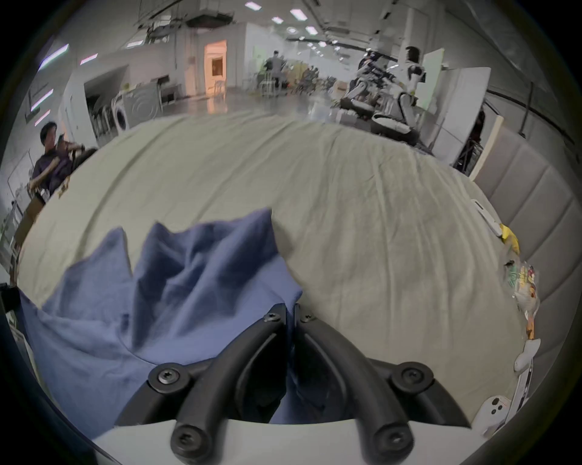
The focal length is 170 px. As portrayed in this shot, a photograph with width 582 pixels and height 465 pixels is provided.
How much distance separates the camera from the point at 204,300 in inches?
5.14

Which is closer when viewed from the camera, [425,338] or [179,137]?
[425,338]

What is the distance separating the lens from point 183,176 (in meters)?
0.270

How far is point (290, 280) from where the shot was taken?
149 mm

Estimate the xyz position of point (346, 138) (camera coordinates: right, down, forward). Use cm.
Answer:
(16.9, -28.7, 45.5)

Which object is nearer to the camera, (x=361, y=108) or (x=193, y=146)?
(x=193, y=146)

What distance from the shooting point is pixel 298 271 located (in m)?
0.176

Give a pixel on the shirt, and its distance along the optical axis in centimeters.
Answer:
[174,298], 13.2 centimeters

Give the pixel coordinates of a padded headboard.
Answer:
(528, 201)

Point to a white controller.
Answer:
(491, 411)

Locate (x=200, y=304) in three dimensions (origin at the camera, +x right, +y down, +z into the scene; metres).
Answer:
(-0.079, 0.062, 0.128)

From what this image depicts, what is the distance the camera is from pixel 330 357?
2.24 inches

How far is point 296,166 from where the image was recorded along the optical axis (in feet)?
1.003

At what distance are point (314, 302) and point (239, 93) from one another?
6.285 m

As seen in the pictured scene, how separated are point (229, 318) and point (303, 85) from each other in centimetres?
651.2

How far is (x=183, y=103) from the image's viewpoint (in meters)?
3.864

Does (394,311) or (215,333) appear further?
(394,311)

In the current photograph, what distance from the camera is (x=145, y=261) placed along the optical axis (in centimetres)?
12.6

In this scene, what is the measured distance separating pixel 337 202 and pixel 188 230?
20.6 centimetres

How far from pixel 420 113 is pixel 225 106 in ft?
13.555
